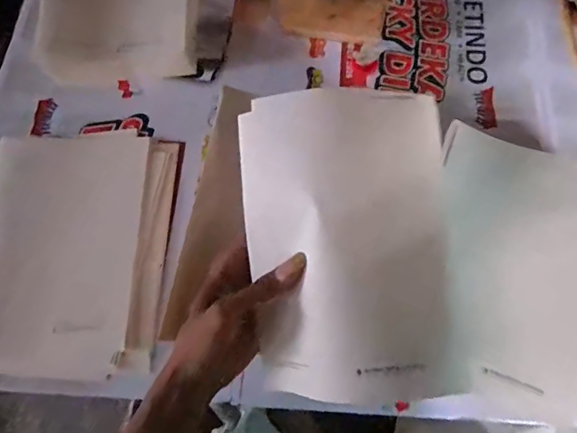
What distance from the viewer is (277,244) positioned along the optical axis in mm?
360

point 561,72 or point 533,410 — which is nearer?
point 533,410

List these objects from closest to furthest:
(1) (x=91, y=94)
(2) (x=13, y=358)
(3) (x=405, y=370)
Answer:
(3) (x=405, y=370), (2) (x=13, y=358), (1) (x=91, y=94)

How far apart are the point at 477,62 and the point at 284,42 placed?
9.34 inches

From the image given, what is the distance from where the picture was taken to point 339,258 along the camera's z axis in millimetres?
337

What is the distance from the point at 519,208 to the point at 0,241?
523 mm

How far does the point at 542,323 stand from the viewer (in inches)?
15.10

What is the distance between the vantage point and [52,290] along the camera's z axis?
50.7cm

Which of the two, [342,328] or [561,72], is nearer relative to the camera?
[342,328]

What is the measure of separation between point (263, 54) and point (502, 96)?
28.9cm

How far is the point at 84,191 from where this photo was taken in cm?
52.9

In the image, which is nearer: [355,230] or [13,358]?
[355,230]

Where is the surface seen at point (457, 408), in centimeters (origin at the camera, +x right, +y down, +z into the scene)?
(15.2, 17.0, 41.9)

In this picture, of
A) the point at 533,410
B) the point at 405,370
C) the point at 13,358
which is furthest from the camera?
the point at 13,358

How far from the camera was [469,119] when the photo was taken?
0.501 m

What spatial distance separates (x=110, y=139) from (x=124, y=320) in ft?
0.647

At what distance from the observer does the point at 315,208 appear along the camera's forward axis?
0.345 metres

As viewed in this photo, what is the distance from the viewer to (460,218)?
16.42 inches

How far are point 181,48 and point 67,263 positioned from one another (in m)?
0.264

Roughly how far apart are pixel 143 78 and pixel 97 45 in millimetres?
58

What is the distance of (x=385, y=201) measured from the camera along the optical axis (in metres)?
0.335

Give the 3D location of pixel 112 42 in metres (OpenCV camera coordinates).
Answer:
(-0.199, -0.199, 0.532)

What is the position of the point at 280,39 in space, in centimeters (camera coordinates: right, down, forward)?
(-0.9, -21.9, 55.8)
